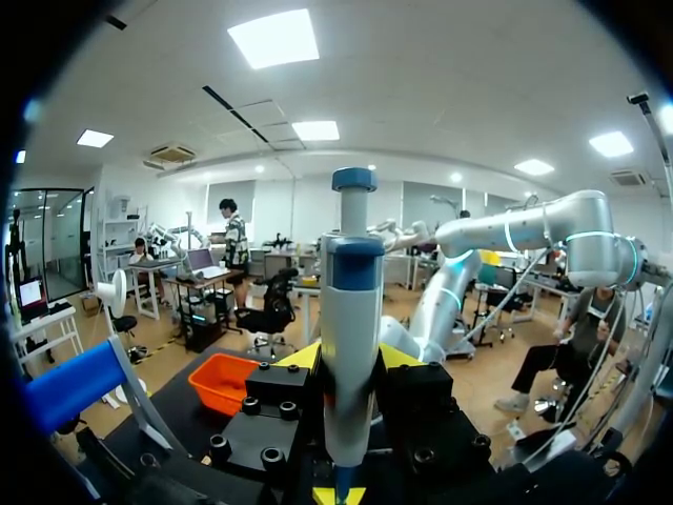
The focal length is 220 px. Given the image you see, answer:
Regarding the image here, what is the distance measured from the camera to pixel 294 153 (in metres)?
3.457

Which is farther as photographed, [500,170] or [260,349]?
[500,170]

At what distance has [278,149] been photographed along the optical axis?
11.280ft

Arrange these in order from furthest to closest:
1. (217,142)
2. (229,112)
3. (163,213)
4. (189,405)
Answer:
(163,213), (217,142), (229,112), (189,405)

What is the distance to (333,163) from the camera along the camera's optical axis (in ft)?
13.205

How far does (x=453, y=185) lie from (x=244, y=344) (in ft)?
17.622

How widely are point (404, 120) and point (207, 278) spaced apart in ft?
9.281

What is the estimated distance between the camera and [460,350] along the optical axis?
194.7 centimetres

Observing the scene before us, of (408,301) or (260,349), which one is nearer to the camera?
(260,349)

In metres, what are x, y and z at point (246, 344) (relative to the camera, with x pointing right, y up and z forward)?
(-1.077, -0.869, 2.106)

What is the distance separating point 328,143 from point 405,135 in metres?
1.252

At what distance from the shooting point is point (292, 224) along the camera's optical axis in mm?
5072

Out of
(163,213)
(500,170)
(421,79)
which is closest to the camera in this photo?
(421,79)

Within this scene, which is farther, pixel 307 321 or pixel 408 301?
pixel 408 301

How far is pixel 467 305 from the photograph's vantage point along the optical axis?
3.595 m

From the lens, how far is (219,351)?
66.3 centimetres

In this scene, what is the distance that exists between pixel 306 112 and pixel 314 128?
1.242 ft

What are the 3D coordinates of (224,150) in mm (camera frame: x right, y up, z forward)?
(-2175, 1989, 3155)

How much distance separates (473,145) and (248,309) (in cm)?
362.0

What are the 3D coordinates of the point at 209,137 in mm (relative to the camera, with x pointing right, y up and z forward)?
(-2076, 1902, 2499)

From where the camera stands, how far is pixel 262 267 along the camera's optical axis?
4592mm

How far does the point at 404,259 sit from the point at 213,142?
4.633 metres

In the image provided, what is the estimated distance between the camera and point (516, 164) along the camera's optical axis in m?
2.837
